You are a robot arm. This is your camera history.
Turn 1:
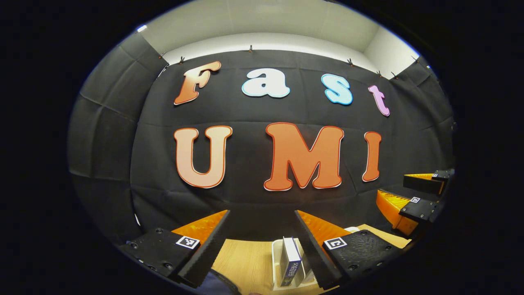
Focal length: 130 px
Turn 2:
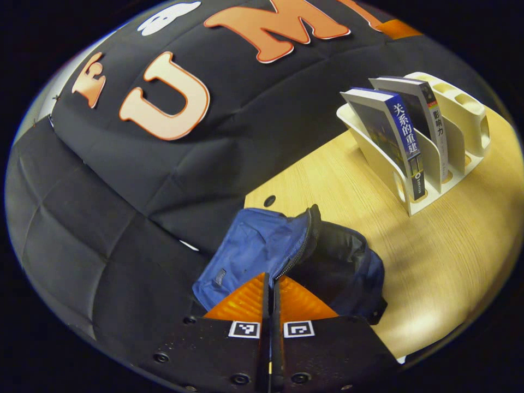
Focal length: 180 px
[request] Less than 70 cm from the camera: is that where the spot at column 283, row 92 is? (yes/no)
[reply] yes
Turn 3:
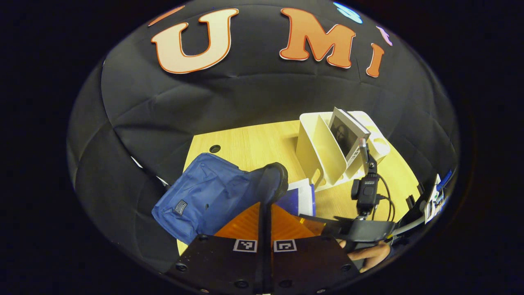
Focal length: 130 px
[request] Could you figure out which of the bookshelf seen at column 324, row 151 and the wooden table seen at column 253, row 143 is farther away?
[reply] It's the wooden table.
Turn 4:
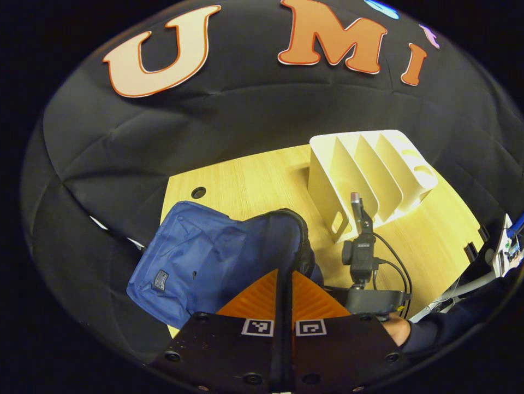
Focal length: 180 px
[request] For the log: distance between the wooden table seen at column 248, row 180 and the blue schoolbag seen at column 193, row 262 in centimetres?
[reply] ~36.1 cm
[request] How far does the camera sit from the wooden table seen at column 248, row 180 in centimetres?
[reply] Close to 59.2 cm.
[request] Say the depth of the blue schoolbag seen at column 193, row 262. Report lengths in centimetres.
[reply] Looks like 31.5 cm.
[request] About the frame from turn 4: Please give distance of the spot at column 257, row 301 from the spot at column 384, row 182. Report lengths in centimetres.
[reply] Looks like 45.1 cm.
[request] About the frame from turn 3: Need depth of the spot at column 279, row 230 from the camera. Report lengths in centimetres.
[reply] Estimated at 8.4 cm.
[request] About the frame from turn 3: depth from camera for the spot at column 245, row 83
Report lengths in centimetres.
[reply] 44.9 cm, roughly.
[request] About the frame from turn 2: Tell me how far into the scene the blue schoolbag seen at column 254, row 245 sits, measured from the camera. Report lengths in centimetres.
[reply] It's about 37.5 cm away.
